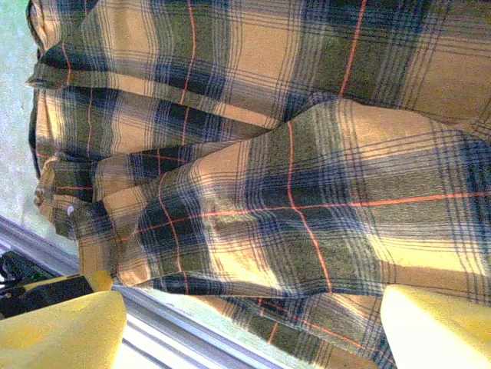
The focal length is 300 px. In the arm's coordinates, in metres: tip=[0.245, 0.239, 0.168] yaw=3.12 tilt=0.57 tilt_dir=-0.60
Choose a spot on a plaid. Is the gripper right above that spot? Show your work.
Plaid: at (307, 191)
Where the gripper would land: (334, 220)
Offset right in the image ≈ -0.017 m
Offset up in the image ≈ 0.018 m
Image right, in the arm's axes = (cos(yaw), sin(yaw)) = (cos(3.12), sin(3.12)) = (-1.000, 0.022)
Image up, in the arm's axes = (-sin(yaw), cos(yaw)) = (-0.022, -1.000)
Move = offset right · image right + offset up · image up = -0.017 · (-1.000, 0.022) + 0.018 · (-0.022, -1.000) = (0.017, -0.018) m
Target = tip + move = (0.245, 0.239) + (0.017, -0.018) = (0.262, 0.221) m
Distance to move = √(0.017² + (-0.018)²) = 0.025 m
Lined up (within 0.02 m)? 0.025 ≥ 0.02, so no
